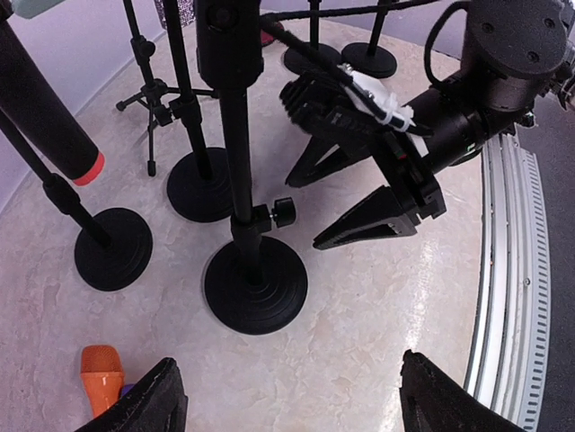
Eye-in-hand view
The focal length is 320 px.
the microphone at <30, 103> horizontal side vs hand ... Left.
remaining stroke from fingertips to the microphone at <30, 103> ... 9 centimetres.
